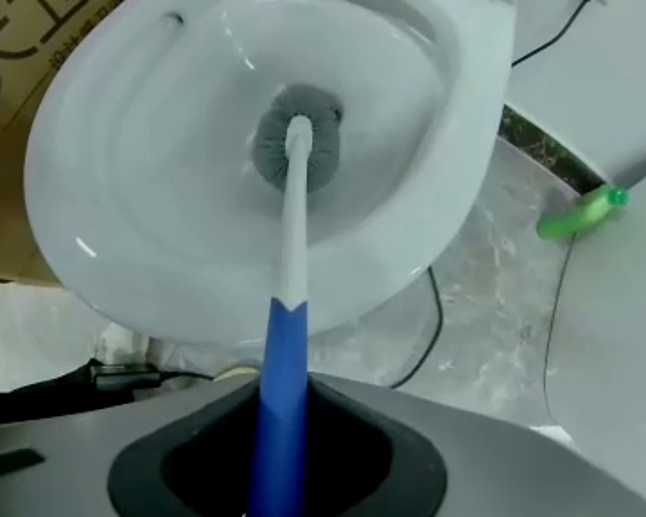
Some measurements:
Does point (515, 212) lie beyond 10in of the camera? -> yes
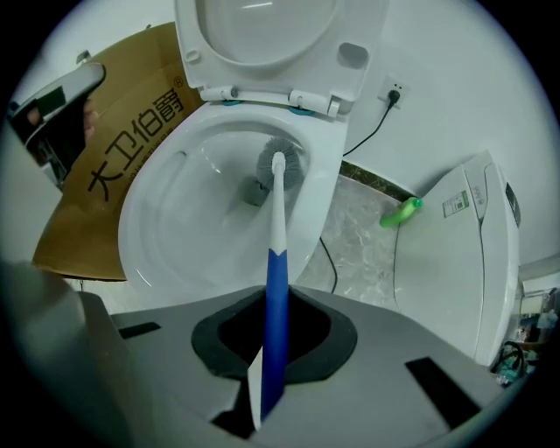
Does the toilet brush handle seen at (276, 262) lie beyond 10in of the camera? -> no
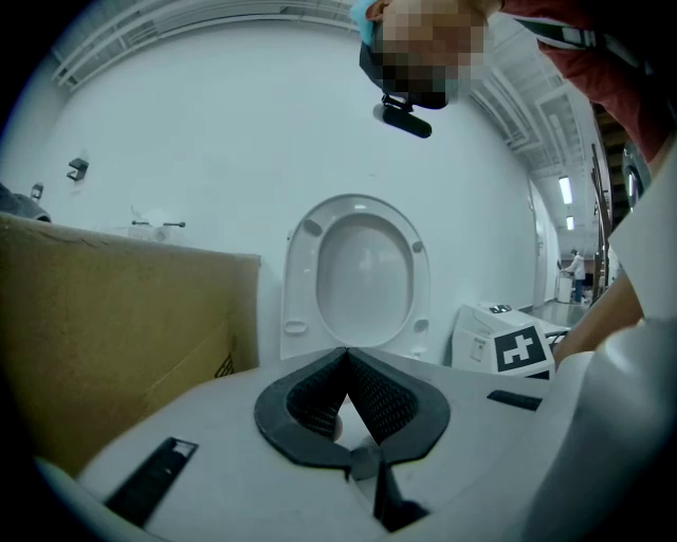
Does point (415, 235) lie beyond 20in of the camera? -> no
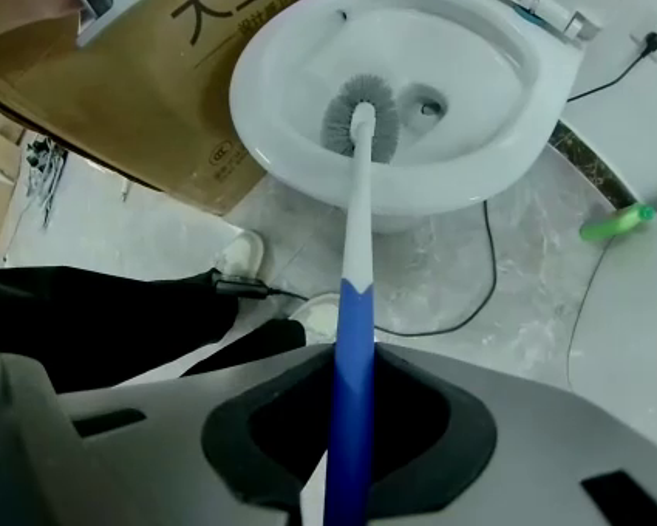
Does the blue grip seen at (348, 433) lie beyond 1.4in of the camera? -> yes
